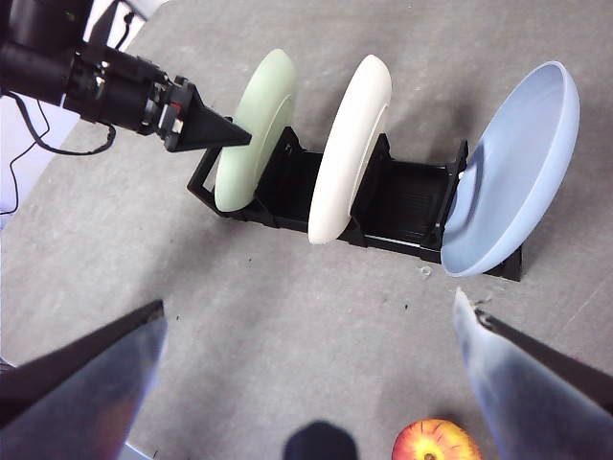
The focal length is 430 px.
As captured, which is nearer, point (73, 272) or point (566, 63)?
point (566, 63)

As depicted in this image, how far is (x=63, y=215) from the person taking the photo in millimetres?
770

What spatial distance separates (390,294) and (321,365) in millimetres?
107

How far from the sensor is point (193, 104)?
0.385 m

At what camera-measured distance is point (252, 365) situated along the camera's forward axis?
0.498 m

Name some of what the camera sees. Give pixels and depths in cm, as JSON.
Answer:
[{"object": "apple", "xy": [436, 444], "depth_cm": 34.3}, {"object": "green plate", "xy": [257, 126], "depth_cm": 44.3}]

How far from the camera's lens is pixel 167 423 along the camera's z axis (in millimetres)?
506

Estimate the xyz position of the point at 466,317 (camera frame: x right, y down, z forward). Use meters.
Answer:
(0.044, 0.026, 0.125)

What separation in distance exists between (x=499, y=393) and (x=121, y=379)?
9.3 centimetres

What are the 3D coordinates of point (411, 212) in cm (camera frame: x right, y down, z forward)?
(11.3, -1.9, 50.3)

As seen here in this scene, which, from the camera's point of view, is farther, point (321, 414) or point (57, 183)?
point (57, 183)

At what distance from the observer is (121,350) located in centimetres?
10.2

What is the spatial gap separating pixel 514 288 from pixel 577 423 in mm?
379

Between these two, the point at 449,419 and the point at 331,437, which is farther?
the point at 331,437

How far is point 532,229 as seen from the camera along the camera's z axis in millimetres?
315

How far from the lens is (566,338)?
0.394 meters

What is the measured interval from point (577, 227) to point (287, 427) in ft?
1.172

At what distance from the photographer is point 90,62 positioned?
340 millimetres
